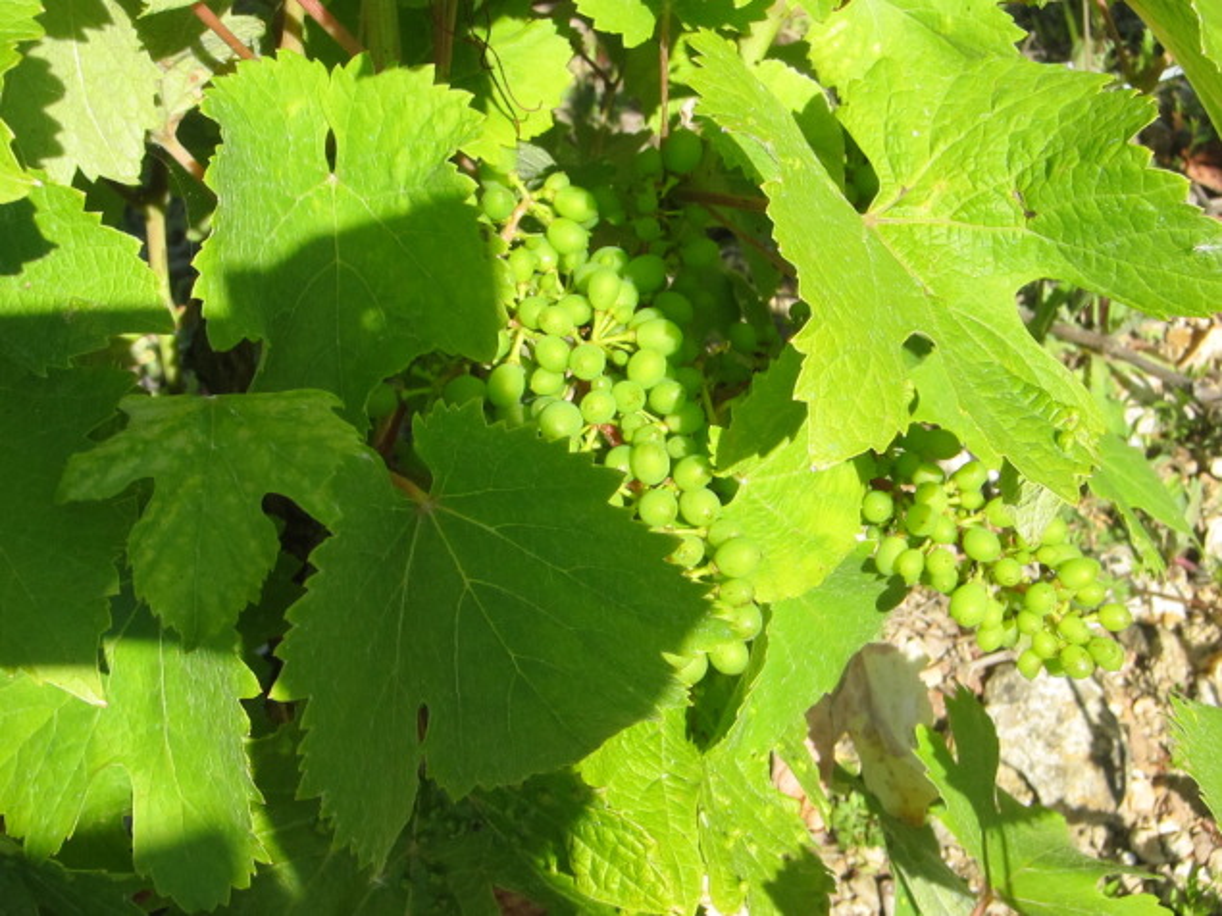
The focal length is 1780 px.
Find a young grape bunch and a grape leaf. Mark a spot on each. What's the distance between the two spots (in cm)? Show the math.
Young grape bunch: pixel (990, 560), depth ≈ 49.7 cm
Grape leaf: pixel (476, 626), depth ≈ 45.6 cm
Gap in the image plane ≈ 14.2 cm
Depth gap = 49.7 - 45.6 = 4.1 cm
Straight-line distance = sqrt(gap in the image plane^2 + depth gap^2) = sqrt(14.2^2 + 4.1^2) = 14.8 cm
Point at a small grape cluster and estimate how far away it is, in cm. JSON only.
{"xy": [628, 370], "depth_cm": 48.2}
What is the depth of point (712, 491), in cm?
49.1
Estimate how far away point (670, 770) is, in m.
0.519
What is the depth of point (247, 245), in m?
0.463
